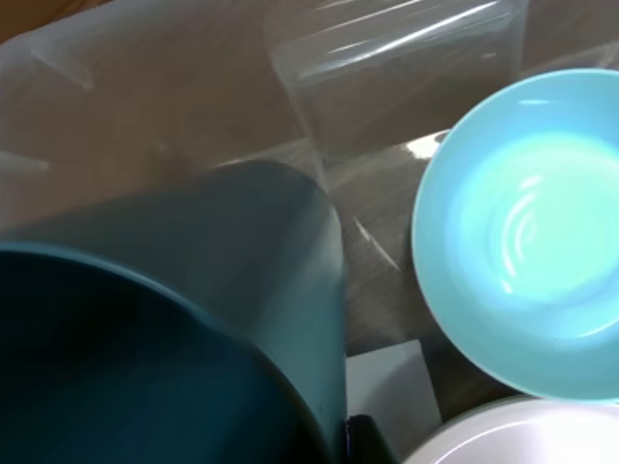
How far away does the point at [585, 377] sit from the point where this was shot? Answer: Its depth is about 19.0 centimeters.
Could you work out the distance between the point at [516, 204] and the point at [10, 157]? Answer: They're about 19.7 centimeters apart.
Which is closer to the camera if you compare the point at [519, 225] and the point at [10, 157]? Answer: The point at [10, 157], by the look of it.
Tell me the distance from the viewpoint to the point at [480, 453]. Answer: It's roughly 21.6 centimeters from the lens.
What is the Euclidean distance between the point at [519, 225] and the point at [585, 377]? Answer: It comes to 6.9 centimeters.
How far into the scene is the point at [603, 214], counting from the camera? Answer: The depth is 21.4 centimeters.
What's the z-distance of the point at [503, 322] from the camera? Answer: Maybe 22.1 centimeters.
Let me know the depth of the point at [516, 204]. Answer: The depth is 22.6 centimeters.
